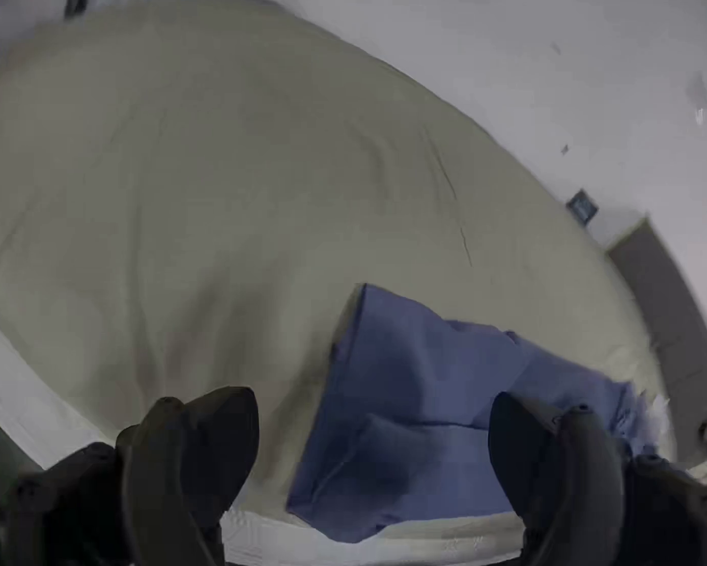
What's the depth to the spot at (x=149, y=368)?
approximately 126 mm
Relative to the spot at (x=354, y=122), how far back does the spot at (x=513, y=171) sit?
approximately 408 mm
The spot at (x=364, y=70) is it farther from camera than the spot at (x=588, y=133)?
no
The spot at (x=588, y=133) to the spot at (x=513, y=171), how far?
approximately 544 mm
